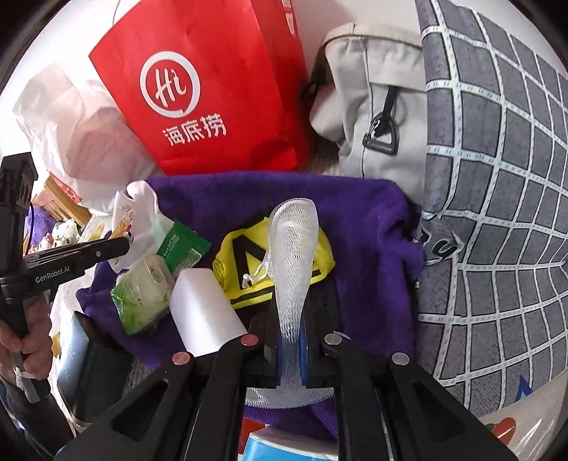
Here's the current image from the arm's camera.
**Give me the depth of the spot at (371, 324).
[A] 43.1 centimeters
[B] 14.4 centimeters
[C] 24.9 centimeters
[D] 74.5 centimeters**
B

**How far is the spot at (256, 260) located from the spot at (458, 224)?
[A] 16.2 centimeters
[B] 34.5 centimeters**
A

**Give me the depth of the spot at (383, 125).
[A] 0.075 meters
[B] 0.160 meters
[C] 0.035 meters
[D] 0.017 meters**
B

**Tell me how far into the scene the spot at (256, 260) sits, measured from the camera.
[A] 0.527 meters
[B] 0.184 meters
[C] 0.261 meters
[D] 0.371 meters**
B

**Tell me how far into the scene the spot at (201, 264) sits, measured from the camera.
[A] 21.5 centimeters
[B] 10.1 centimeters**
A

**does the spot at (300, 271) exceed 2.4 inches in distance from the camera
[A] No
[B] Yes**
B

